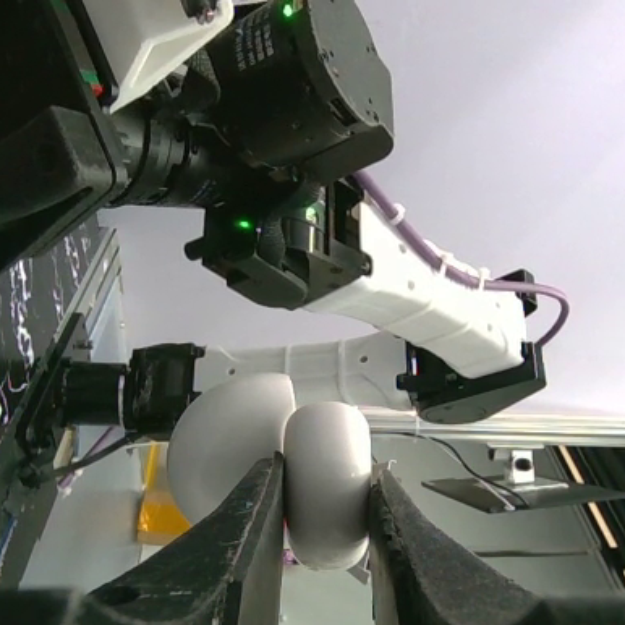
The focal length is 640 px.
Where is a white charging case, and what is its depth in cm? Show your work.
Pixel: (327, 486)
Edge pixels: (327, 402), (327, 569)
Size in pixels = 569 - 402 = 167 px
Physical size: about 3.8 cm
Depth = focal length * physical size / size in pixels = 640 * 3.8 / 167 = 14.6 cm
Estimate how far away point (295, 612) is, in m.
2.853
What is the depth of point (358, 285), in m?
0.348
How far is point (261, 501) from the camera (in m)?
0.115
